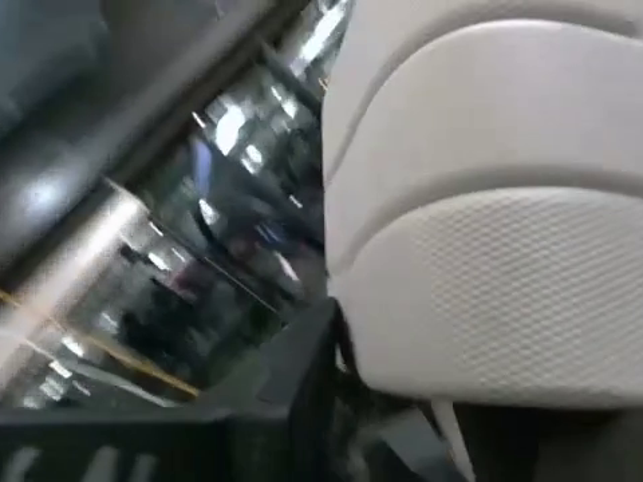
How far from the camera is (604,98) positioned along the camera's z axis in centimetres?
8.3

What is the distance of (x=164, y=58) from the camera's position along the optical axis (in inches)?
130.10

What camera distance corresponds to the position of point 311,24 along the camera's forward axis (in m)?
3.524

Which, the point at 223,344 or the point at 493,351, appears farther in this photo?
the point at 223,344

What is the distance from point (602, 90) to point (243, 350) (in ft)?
11.433

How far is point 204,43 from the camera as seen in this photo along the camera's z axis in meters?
3.391

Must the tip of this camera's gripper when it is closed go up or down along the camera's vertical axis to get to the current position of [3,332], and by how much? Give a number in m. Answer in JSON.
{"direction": "down", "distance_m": 0.549}

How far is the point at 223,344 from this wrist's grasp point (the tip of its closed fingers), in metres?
3.433

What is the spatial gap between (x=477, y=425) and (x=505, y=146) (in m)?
0.053

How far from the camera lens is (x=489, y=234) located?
7.7cm

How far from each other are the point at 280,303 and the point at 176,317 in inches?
30.42

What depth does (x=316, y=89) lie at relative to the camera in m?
3.522

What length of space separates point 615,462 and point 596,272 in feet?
0.119

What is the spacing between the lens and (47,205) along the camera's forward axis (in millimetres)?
2984

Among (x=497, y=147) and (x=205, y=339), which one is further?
(x=205, y=339)

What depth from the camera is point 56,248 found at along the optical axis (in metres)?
3.006

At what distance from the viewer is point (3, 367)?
9.167 feet

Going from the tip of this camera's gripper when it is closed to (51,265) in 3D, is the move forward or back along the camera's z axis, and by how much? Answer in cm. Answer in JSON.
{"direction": "forward", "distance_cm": 286.9}

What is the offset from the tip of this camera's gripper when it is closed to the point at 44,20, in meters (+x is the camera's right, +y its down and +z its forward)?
(-1.505, -1.206, 2.346)

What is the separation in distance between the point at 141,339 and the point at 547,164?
11.384 ft

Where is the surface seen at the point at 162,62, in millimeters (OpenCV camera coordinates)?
(-1163, -1317, 3296)

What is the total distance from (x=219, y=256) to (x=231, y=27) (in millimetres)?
1792

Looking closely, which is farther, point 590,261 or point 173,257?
point 173,257

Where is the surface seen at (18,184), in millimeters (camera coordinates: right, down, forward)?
(-1946, -366, 2941)

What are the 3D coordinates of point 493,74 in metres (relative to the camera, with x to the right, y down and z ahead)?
(0.035, -0.034, 0.086)
